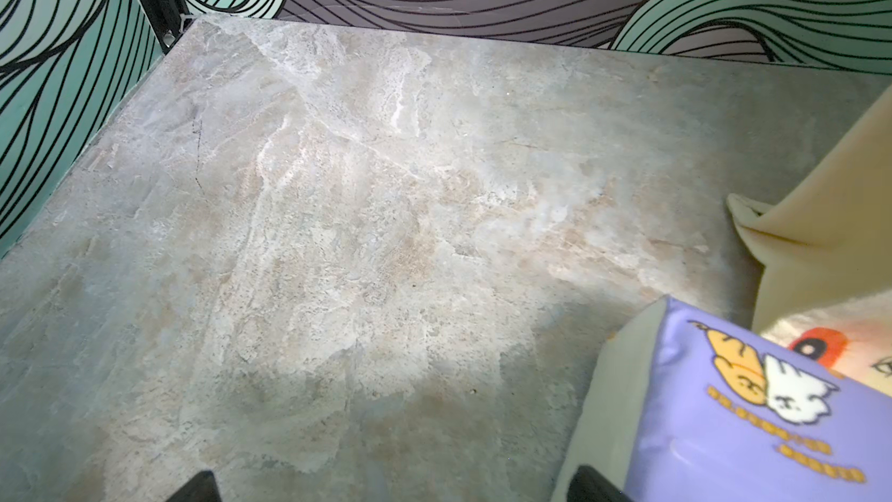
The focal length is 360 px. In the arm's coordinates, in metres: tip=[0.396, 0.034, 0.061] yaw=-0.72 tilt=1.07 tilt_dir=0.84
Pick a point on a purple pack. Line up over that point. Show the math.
Purple pack: at (755, 464)
Spot straight below the gripper: (392, 498)
Gap right in the picture ≈ 0.099 m
Gap up in the picture ≈ 0.003 m
Picture right, in the arm's axes = (cos(yaw), sin(yaw)) = (cos(-0.72), sin(-0.72)) = (0.752, -0.659)
Picture up, in the arm's axes = (-sin(yaw), cos(yaw)) = (0.659, 0.752)
Move = gap right * picture right + gap up * picture up = 0.099 * (0.752, -0.659) + 0.003 * (0.659, 0.752) = (0.076, -0.063) m
New position = tip + move = (0.396, 0.034) + (0.076, -0.063) = (0.472, -0.029) m
Length of the move = sqrt(0.076^2 + (-0.063)^2) = 0.099 m
Lined up already (within 0.02 m)? 0.099 >= 0.02, so no
